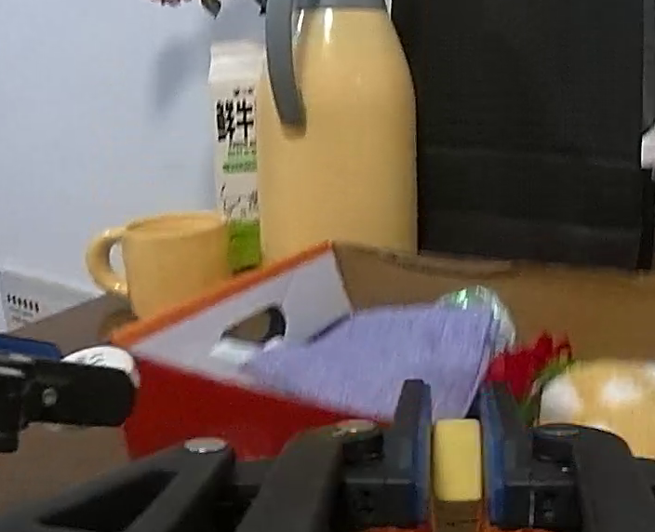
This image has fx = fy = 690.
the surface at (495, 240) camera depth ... 63cm.
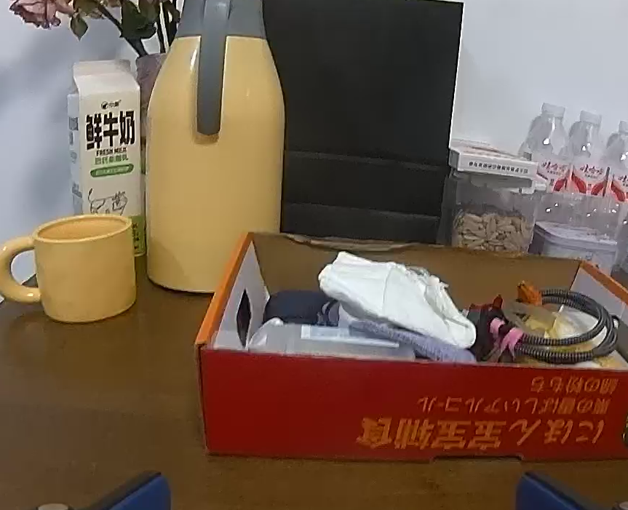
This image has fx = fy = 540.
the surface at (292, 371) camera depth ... 27cm.
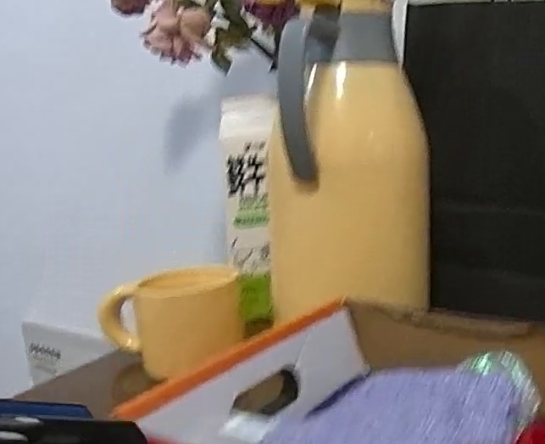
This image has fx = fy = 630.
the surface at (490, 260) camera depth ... 56cm.
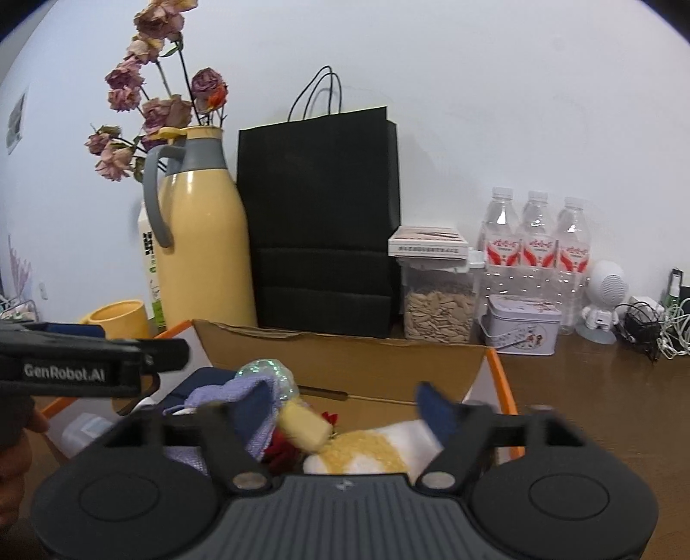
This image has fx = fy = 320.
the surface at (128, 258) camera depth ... 74cm.
